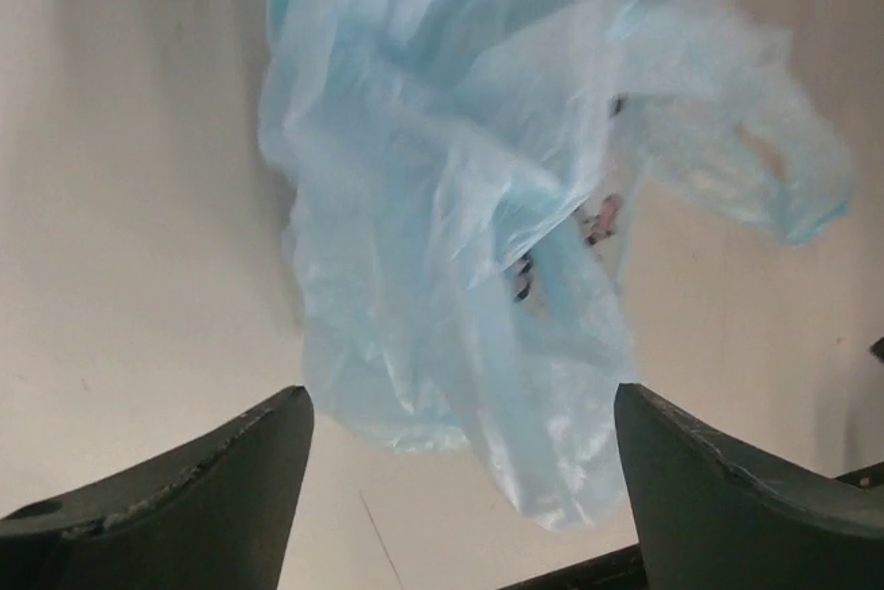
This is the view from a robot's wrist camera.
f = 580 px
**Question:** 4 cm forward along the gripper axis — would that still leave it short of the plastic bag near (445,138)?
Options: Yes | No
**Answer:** Yes

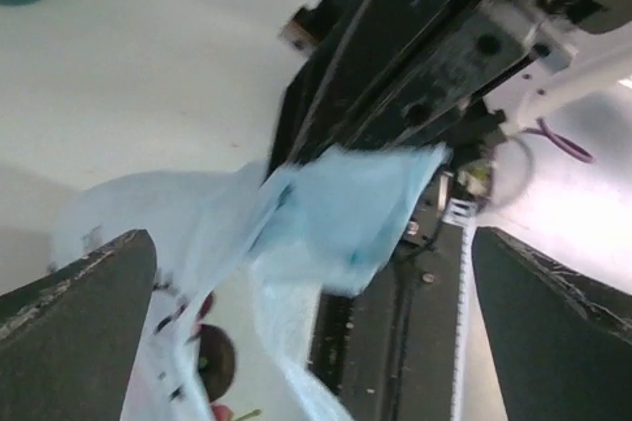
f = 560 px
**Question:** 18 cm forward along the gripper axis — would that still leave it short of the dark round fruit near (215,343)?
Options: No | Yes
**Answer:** No

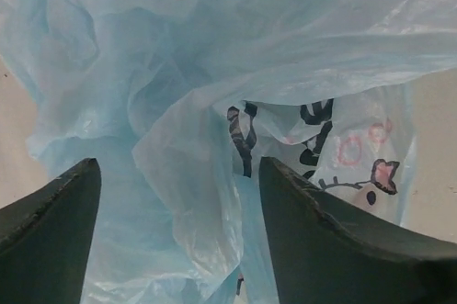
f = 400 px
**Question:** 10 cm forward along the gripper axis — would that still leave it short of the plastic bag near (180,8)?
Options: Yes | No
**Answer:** No

